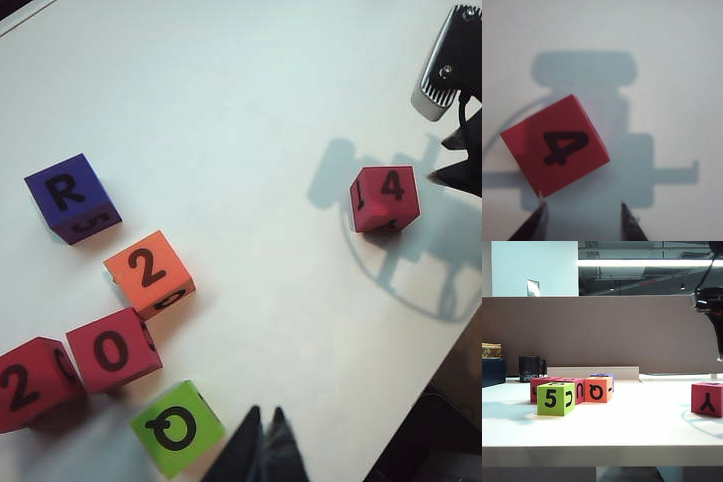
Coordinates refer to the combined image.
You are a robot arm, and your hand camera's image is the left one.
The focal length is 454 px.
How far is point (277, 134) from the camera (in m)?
0.486
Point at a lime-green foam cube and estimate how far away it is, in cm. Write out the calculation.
Position in the image: (178, 429)
Opposite edges: (156, 399), (198, 457)
Apparent size = √((198 - 156)² + (457 - 399)²) = 72 px
True size ≈ 5.3 cm
Distance from the camera = focal length · true size / apparent size = 454 · 5.3 / 72 = 33.4 cm
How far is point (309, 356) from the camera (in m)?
0.425
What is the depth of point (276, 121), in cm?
49.0
